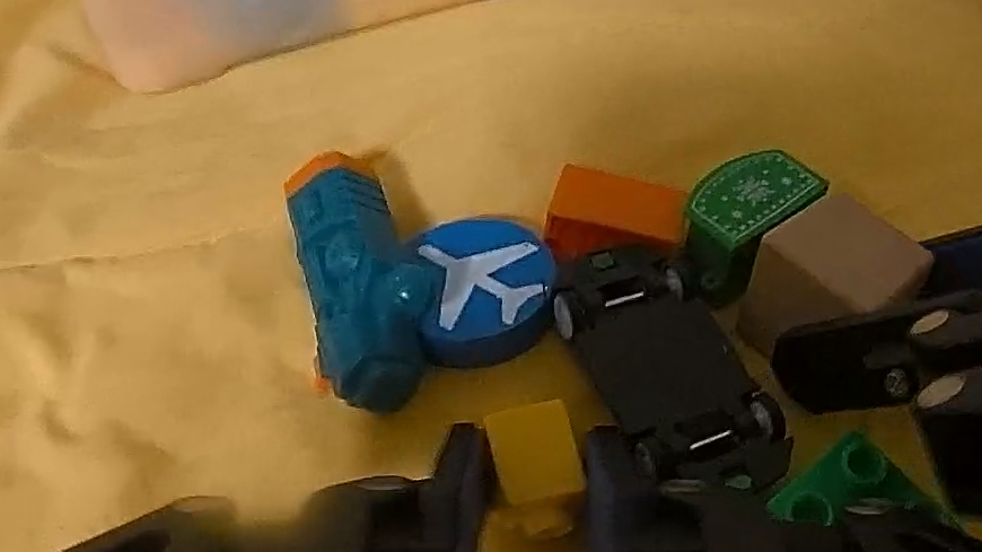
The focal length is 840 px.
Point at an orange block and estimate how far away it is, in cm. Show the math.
Pixel: (614, 213)
Edges: (545, 213), (682, 213)
Apparent size = 682 - 545 = 137 px
True size: about 3.1 cm
Depth = focal length * true size / apparent size = 840 * 3.1 / 137 = 19.0 cm
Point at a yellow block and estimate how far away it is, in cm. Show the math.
Pixel: (535, 456)
Edges: (525, 404), (548, 539)
Apparent size = sqrt((548 - 525)^2 + (539 - 404)^2) = 137 px
True size: about 2.4 cm
Depth = focal length * true size / apparent size = 840 * 2.4 / 137 = 14.7 cm
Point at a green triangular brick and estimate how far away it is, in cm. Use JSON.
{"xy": [857, 479], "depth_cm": 14.0}
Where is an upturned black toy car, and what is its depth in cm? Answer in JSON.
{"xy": [665, 349], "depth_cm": 16.4}
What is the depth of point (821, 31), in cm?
26.7
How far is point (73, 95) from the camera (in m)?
0.239
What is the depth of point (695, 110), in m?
0.235
